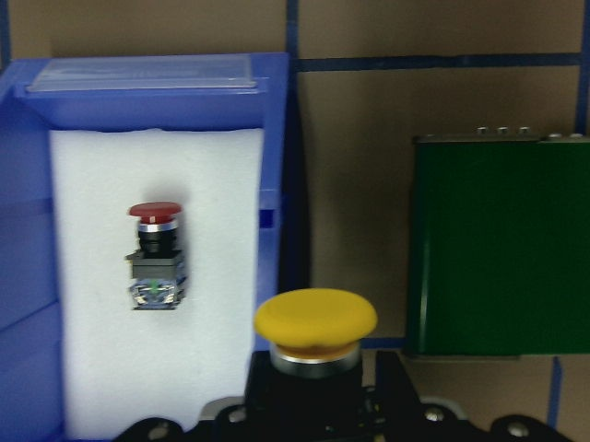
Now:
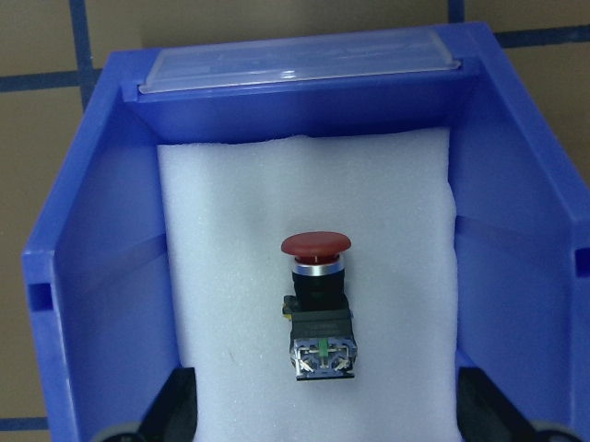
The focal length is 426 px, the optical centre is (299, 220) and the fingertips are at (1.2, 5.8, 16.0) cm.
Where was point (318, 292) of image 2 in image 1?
[152, 244]
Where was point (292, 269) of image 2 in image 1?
[137, 227]
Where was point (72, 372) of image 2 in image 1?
out of view
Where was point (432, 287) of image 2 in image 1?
[247, 241]
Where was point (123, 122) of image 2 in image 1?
[16, 112]
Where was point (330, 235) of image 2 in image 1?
[165, 203]
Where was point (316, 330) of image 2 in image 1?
[148, 272]
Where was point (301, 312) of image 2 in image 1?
[140, 259]
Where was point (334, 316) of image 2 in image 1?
[161, 263]
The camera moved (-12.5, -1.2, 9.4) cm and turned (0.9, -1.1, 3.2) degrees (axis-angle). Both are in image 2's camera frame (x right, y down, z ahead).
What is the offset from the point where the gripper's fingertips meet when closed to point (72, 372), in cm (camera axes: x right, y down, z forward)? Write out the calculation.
In image 1: out of view, so can't triangulate
Depth by eye: about 16.8 cm
Right of the camera = (x - centre x) * depth / focal length = (72 - 299) * 16.8 / 426 = -9.0 cm
Down from the camera = (y - centre y) * depth / focal length = (372 - 220) * 16.8 / 426 = 6.0 cm
From the fingertips = (right, down, depth) - fingertips = (-9.0, 6.0, 16.8) - (1.2, 5.8, 16.0) = (-10.2, 0.2, 0.8) cm
Between the fingers? no
